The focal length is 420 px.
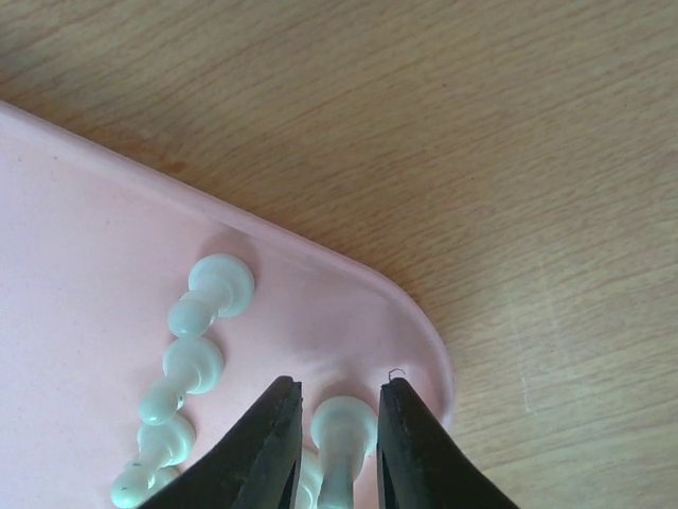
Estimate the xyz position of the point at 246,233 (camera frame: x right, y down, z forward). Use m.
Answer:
(-0.022, -0.005, 0.099)

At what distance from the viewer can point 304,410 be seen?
4.39 inches

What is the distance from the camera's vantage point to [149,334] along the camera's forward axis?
11.1cm

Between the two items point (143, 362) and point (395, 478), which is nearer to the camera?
point (395, 478)

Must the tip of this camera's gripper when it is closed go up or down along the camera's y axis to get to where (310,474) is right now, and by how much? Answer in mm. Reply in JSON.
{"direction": "down", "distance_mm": 23}

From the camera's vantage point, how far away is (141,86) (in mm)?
95

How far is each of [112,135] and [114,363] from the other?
0.201 feet

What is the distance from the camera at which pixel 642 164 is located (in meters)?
0.087

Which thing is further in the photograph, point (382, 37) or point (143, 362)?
point (143, 362)

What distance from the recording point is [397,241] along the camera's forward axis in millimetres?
98

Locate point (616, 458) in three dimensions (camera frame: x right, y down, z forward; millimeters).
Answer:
(72, 54, 108)

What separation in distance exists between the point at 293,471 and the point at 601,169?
0.303 feet

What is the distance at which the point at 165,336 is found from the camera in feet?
0.362

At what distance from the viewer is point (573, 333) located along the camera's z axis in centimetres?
10.0

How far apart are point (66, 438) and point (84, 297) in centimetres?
4.9

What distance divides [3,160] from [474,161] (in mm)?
113

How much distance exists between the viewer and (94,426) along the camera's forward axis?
0.399 feet

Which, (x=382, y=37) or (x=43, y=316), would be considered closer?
(x=382, y=37)

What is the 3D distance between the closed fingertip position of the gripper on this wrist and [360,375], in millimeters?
13

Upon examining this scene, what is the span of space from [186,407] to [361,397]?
0.050 meters

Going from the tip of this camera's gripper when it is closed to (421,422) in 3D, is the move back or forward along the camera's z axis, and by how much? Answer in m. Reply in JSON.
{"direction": "back", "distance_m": 0.025}

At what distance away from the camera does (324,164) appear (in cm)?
9.5

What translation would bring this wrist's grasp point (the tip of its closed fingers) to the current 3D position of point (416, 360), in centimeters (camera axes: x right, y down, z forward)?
(1.8, -0.8, 0.8)

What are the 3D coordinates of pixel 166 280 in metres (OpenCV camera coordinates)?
(-0.044, 0.007, 0.106)

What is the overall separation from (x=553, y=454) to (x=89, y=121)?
0.476ft
